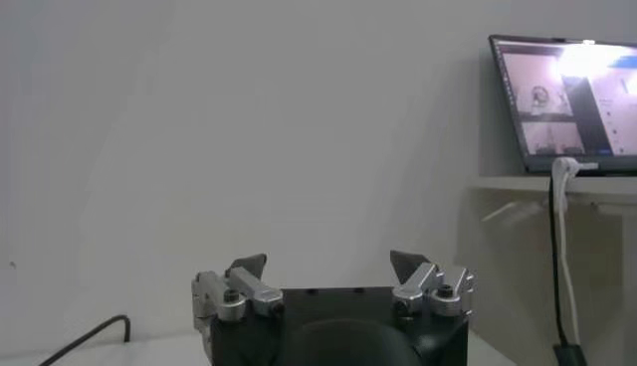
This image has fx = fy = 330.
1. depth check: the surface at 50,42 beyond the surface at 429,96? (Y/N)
N
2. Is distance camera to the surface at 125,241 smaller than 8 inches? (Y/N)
N
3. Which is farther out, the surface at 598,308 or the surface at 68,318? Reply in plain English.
Seen from the camera, of the surface at 598,308 and the surface at 68,318 the further one is the surface at 598,308.
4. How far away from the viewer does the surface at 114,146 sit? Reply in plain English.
The distance between the camera and the surface at 114,146 comes out to 18.4 inches.
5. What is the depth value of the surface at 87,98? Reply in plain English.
Looking through the camera, the surface at 87,98 is about 18.0 inches away.
